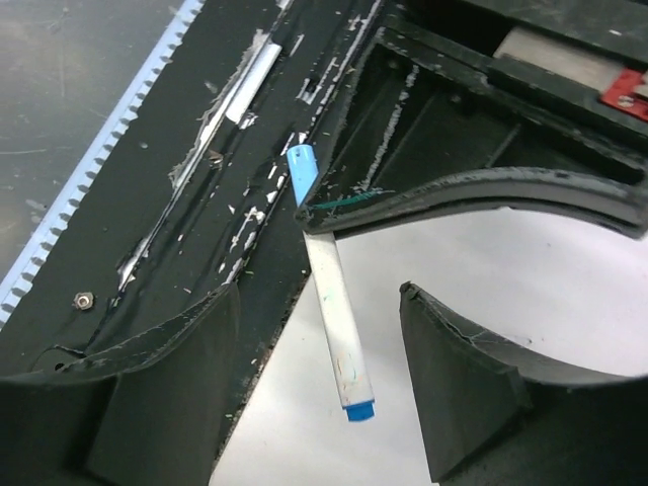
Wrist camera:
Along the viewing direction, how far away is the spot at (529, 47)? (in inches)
4 inches
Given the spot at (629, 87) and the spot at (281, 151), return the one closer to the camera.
the spot at (629, 87)
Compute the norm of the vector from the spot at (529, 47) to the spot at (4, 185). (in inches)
12 inches
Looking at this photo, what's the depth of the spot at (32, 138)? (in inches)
10 inches
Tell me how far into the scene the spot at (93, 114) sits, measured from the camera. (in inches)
11 inches
